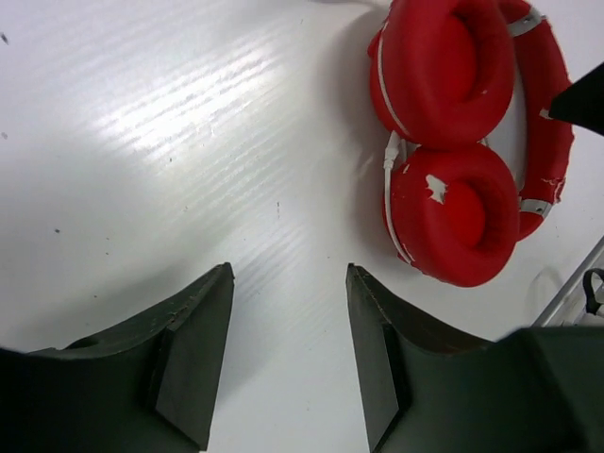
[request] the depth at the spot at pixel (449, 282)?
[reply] About 20.6cm
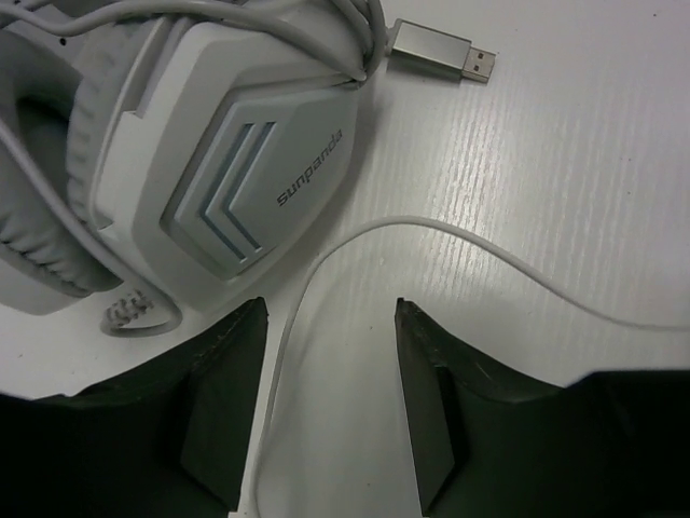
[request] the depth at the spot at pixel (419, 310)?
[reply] About 13.2cm
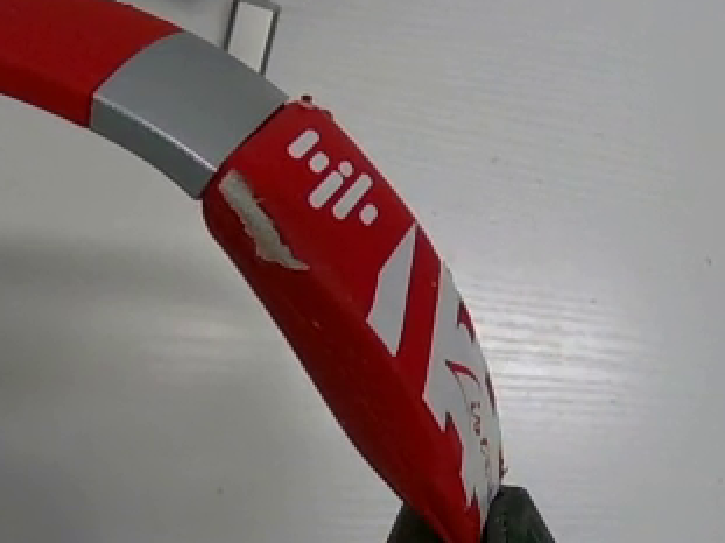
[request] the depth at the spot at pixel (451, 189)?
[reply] About 38.1cm
